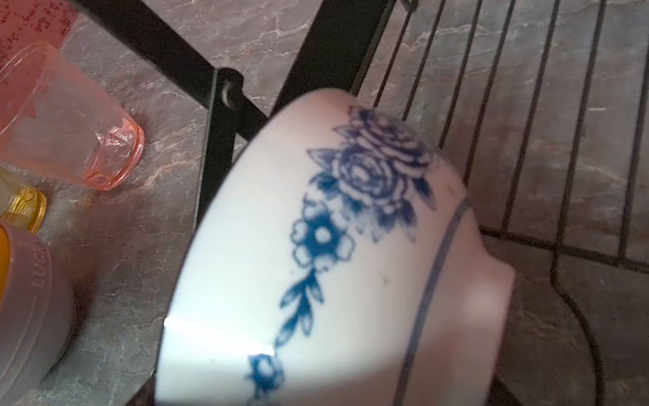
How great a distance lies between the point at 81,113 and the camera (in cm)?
26.7

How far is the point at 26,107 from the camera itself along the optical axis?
235 mm

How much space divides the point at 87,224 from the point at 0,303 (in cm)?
11.2

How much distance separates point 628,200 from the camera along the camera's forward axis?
0.480 feet

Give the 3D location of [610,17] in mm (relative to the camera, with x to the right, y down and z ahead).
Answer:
(130, -80, 175)

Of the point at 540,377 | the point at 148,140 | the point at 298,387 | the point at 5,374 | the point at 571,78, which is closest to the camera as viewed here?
the point at 298,387

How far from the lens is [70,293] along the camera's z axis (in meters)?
0.261

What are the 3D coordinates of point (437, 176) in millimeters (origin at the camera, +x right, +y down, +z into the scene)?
(26, -6, 91)

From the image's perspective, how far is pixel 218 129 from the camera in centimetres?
12.7

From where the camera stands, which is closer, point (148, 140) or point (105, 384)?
point (105, 384)

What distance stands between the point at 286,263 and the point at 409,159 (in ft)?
0.120

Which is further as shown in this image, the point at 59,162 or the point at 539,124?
the point at 59,162

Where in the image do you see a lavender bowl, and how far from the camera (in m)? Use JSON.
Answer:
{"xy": [30, 313], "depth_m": 0.225}

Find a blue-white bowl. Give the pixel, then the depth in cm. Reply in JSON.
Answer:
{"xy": [325, 301], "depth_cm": 7.3}

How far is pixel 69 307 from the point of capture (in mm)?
256

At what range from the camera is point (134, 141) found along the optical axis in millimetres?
310

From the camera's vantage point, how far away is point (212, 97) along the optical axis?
0.400 feet

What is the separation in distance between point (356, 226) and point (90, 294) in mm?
273

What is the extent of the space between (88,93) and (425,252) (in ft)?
0.931
